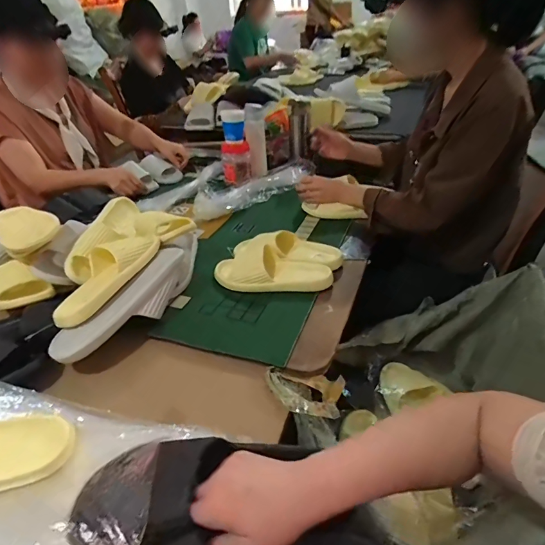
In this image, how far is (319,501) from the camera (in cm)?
34.9

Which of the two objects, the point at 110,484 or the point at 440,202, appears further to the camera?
the point at 440,202

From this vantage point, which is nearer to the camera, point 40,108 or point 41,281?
point 41,281

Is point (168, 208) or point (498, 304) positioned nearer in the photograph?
point (498, 304)

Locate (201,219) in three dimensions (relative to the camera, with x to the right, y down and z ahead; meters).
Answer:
(-0.193, -0.144, 1.075)

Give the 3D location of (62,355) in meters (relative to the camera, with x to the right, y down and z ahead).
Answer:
(-0.333, 0.131, 0.626)

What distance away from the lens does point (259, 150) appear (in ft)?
4.332

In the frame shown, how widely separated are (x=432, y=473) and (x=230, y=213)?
80.8cm

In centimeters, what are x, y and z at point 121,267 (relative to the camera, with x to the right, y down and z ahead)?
(-27.2, -0.9, 71.0)

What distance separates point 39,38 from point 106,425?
1277mm

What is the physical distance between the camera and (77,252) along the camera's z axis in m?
0.769

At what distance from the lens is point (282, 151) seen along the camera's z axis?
1.438 m

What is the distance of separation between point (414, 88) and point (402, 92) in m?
0.052

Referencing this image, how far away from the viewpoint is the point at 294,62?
264.0 centimetres

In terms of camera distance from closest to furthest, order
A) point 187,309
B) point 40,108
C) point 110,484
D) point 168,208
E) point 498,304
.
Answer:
point 110,484 < point 187,309 < point 498,304 < point 168,208 < point 40,108

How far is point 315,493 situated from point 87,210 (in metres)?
0.996

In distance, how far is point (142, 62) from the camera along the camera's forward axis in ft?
6.633

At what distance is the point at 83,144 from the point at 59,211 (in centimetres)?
42.8

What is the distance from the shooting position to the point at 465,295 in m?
0.850

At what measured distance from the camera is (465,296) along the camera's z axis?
0.851 m

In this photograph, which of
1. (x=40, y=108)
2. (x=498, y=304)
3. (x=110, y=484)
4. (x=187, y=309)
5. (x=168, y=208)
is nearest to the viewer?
(x=110, y=484)

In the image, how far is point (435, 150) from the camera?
89.9cm

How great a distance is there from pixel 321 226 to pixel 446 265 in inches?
14.42
